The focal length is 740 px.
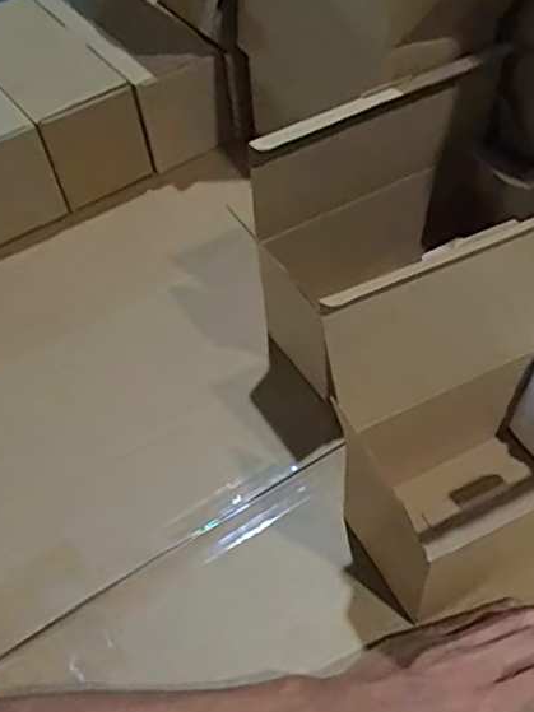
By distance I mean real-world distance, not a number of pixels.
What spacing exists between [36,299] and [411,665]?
0.413m

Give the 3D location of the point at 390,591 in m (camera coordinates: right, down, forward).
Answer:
(0.077, 0.147, 0.448)

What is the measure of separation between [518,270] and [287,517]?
22.2 cm

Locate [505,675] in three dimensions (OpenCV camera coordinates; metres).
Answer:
(0.130, 0.174, 0.385)

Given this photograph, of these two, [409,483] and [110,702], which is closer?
[110,702]

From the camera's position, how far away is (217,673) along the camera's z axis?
1.438 feet

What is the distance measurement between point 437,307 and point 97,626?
0.937 feet

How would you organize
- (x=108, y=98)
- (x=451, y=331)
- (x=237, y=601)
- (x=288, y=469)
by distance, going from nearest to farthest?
(x=451, y=331)
(x=237, y=601)
(x=288, y=469)
(x=108, y=98)

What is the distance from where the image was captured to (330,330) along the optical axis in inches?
15.64

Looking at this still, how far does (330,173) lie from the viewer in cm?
52.1

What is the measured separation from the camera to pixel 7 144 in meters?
0.631

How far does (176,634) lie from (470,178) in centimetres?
42.6

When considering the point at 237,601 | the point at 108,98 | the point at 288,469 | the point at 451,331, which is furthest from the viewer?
the point at 108,98

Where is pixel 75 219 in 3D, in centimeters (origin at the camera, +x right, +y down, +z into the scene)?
(-17.7, -12.7, 71.2)

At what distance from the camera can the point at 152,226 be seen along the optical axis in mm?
690

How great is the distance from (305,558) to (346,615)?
0.046m

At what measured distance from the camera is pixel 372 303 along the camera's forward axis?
0.396 m

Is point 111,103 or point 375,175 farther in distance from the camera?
point 111,103

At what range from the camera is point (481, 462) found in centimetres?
51.1

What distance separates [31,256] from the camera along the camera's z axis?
2.172ft

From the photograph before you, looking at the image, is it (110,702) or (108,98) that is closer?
(110,702)

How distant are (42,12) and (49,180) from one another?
19.2 cm

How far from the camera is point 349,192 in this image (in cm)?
54.6
